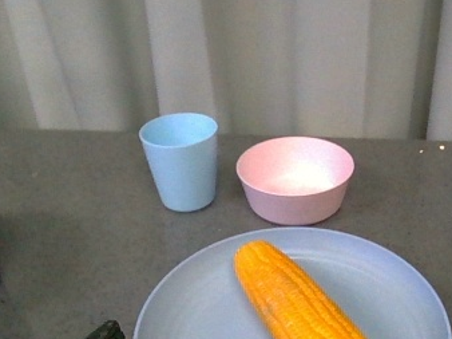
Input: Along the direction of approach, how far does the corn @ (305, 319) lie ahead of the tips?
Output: About 7.8 in.
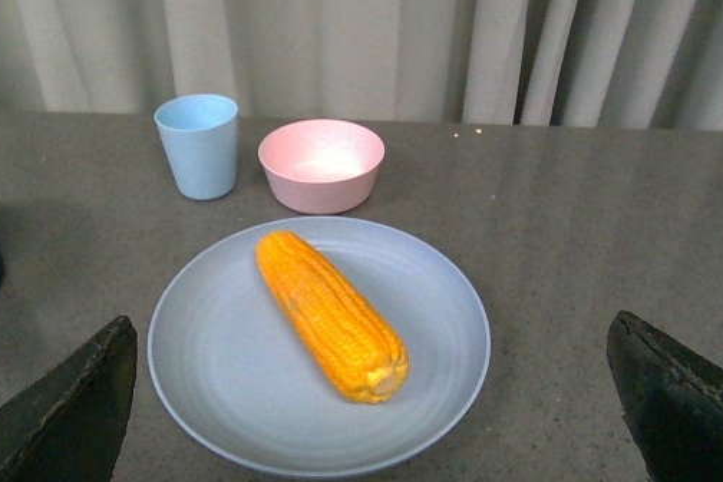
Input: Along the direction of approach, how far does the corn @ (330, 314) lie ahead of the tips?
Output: About 7.9 in.
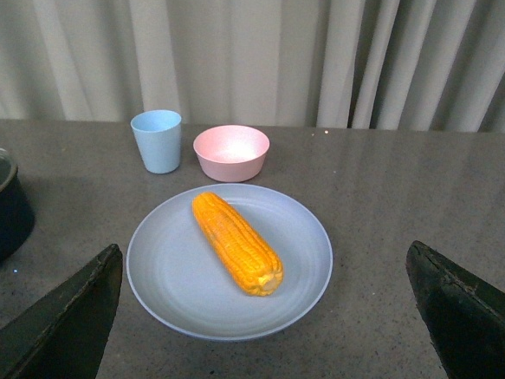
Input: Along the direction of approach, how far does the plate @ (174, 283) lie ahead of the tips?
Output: About 7.4 in.
